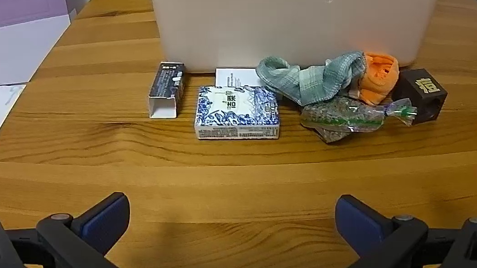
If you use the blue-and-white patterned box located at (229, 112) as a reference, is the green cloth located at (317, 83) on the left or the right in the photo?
right

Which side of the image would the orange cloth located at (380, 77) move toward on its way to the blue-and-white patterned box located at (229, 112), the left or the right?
left

